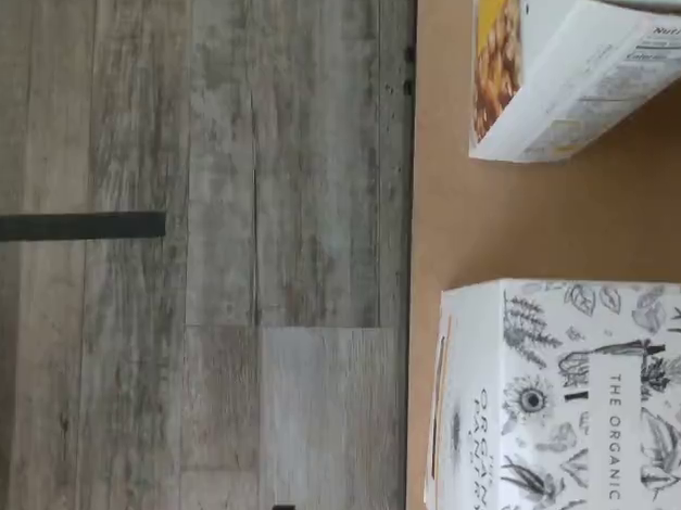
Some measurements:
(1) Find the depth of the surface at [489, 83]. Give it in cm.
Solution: 30.8 cm
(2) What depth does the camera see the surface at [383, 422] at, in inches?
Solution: 17.5 in
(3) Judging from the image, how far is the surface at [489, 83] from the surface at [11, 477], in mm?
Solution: 403 mm
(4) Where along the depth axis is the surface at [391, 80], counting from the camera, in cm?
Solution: 46.4 cm
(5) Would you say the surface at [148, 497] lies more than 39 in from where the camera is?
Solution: no
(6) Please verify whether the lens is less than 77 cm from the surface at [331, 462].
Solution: yes
